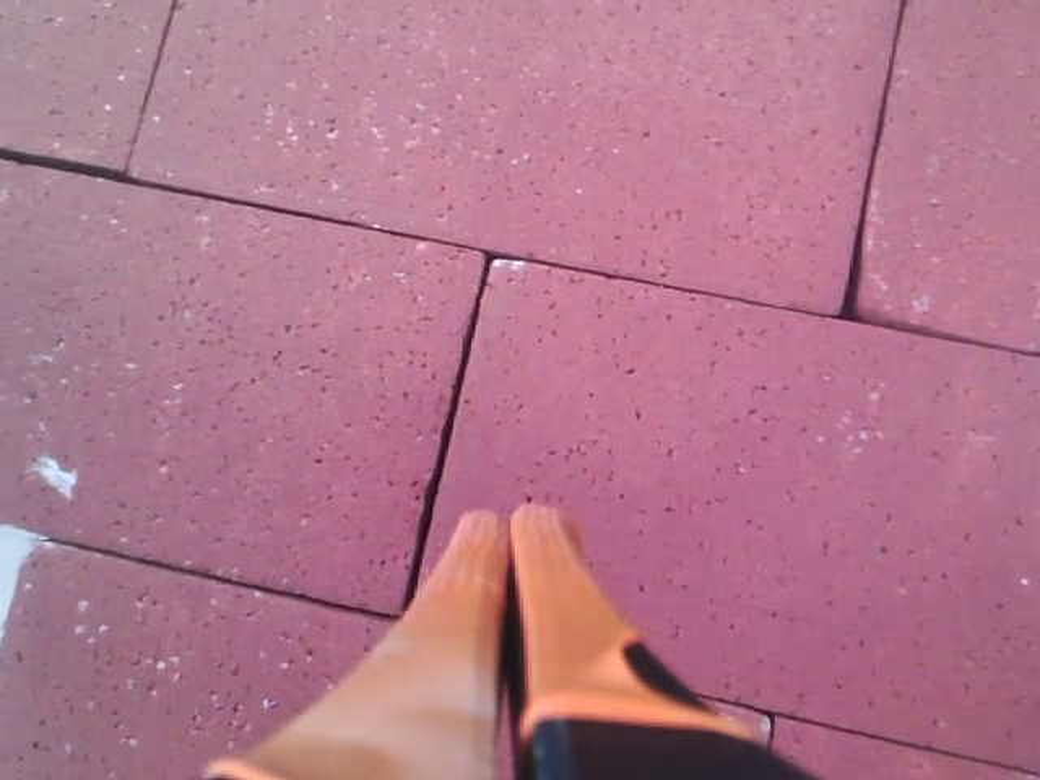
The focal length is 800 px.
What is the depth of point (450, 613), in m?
0.09
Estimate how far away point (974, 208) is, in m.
0.25
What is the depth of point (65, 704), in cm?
25.1
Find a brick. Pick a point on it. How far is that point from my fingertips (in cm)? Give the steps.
Where the fingertips would meet: at (514, 567), depth ≈ 12.0 cm
Brick: at (236, 372), depth ≈ 26.4 cm
Forward = object depth - fingertip depth = 26.4 - 12.0 = 14.4 cm
Right of the fingertips ≈ -9.2 cm
Down from the fingertips ≈ -2.6 cm
Straight-line distance = √(forward² + right² + down²) = √(14.4² + (-9.2)² + (-2.6)²) = 17.3 cm
